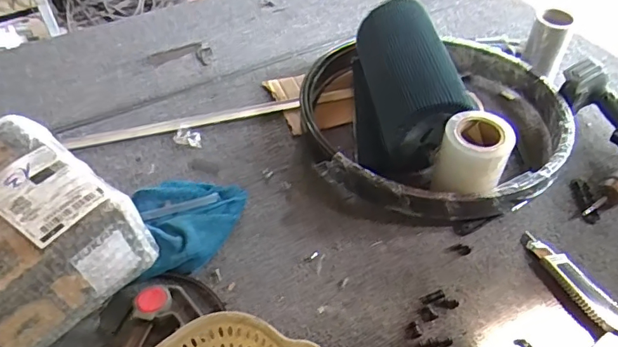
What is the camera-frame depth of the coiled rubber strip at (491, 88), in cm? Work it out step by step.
Opposite edges: (302, 124), (576, 124)
Physical span across the line of sight: about 38.2 cm
Span in the image = 576 - 302 = 274 px
Focal length: about 490 px
Depth = focal length * physical span / span in the image = 490 * 38.2 / 274 = 68.3 cm
